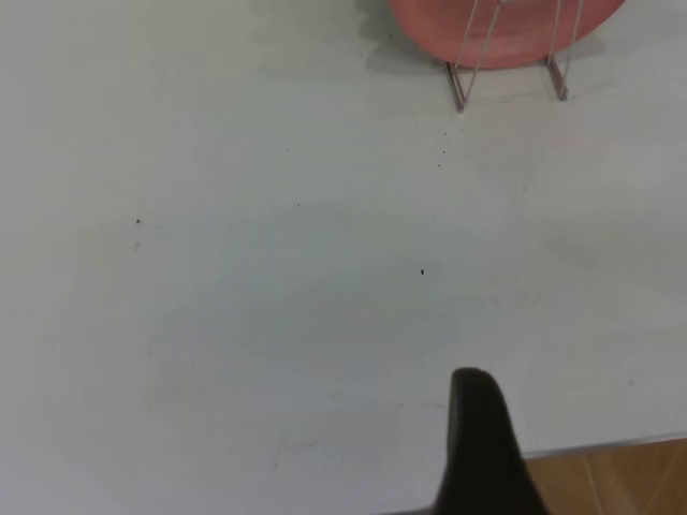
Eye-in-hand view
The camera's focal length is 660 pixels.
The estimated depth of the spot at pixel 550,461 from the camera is 412 millimetres.
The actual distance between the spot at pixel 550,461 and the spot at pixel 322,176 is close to 262 millimetres.
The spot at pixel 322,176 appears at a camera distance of 515 millimetres.
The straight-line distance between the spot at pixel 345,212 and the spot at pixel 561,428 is 214 millimetres.
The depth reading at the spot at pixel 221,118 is 543 millimetres.
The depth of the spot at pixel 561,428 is 420 millimetres.
